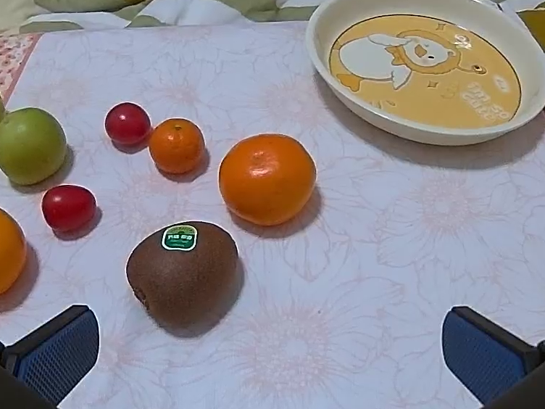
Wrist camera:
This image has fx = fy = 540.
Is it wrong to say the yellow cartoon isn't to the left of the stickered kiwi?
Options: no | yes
no
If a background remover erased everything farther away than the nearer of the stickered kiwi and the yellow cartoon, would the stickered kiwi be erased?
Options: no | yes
no
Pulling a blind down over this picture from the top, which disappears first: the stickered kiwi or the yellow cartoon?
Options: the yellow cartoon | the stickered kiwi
the yellow cartoon
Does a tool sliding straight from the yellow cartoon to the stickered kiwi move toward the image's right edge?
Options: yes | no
no
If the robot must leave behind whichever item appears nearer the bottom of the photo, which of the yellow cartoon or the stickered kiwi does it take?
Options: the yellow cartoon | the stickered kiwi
the yellow cartoon
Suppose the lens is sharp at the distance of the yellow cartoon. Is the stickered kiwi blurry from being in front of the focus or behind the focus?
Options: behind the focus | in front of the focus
in front of the focus
